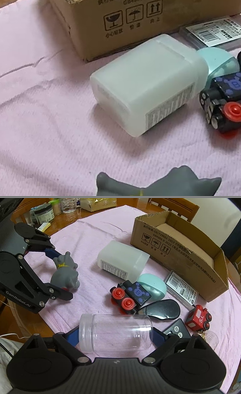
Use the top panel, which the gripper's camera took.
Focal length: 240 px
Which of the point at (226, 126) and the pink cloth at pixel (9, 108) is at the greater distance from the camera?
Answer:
pink cloth at pixel (9, 108)
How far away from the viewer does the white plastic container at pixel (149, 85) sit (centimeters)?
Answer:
17.9
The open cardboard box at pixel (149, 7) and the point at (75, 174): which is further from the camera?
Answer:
open cardboard box at pixel (149, 7)
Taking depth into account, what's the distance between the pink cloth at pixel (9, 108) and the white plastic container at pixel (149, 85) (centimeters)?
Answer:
14.5
